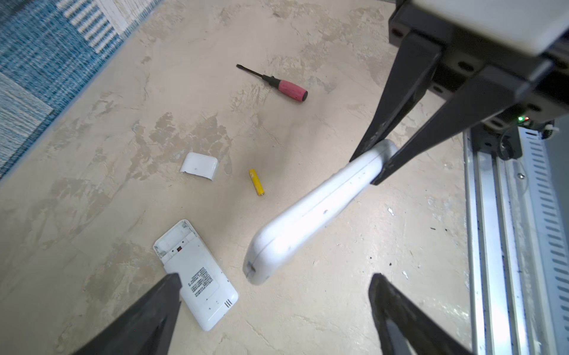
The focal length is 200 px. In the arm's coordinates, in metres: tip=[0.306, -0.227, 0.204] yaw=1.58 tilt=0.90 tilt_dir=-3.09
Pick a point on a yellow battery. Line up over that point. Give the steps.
Yellow battery: at (252, 170)
Going straight down, the gripper lands at: (271, 286)
Offset right in the image ~ -0.038 m
Offset up in the image ~ 0.139 m
Image right, in the arm's axes = (cos(yaw), sin(yaw)) = (cos(1.58), sin(1.58)) = (-0.009, 1.000)
Image up, in the arm's axes = (-sin(yaw), cos(yaw)) = (-1.000, -0.009)
Move = offset right * image right + offset up * image up = -0.038 * (-0.009, 1.000) + 0.139 * (-1.000, -0.009) = (-0.139, -0.039) m
Goal = tip + move = (0.306, -0.227) + (-0.139, -0.039) = (0.167, -0.266) m
Length of the move = sqrt((-0.139)**2 + (-0.039)**2) = 0.144 m
Lined up before moving (within 0.02 m)? 0.144 >= 0.02, so no
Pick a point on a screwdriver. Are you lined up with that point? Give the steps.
Screwdriver: at (287, 88)
Going straight down, the gripper lands at: (271, 286)
Offset right in the image ~ 0.024 m
Offset up in the image ~ 0.293 m
Image right, in the arm's axes = (cos(yaw), sin(yaw)) = (cos(1.58), sin(1.58)) = (-0.009, 1.000)
Image up, in the arm's axes = (-sin(yaw), cos(yaw)) = (-1.000, -0.009)
Move = offset right * image right + offset up * image up = 0.024 * (-0.009, 1.000) + 0.293 * (-1.000, -0.009) = (-0.293, 0.021) m
Goal = tip + move = (0.306, -0.227) + (-0.293, 0.021) = (0.013, -0.206) m
Length of the move = sqrt((-0.293)**2 + 0.021**2) = 0.294 m
Lined up (within 0.02 m)? 0.294 >= 0.02, so no
